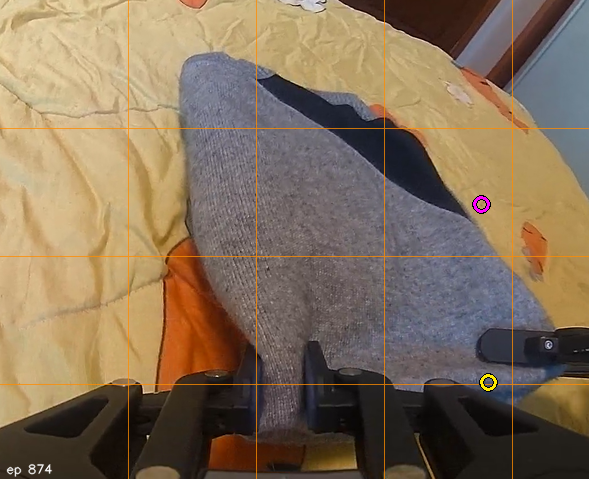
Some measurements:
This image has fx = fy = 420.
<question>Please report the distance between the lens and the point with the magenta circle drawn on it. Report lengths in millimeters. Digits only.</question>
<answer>410</answer>
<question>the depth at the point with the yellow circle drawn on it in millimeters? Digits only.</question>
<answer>181</answer>
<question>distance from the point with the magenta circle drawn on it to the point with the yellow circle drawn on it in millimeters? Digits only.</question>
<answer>272</answer>
